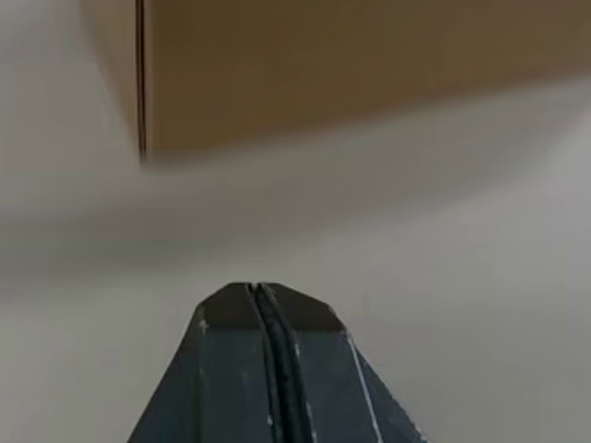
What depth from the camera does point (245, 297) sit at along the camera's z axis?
3.19 inches

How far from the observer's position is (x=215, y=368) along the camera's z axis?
0.066m

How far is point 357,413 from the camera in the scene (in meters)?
0.064

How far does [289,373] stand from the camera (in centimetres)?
6.8

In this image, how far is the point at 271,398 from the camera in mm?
65

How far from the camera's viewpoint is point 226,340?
0.069 meters

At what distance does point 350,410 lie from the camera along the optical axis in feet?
0.212

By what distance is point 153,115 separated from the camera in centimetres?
13.5

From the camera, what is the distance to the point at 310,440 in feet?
0.202
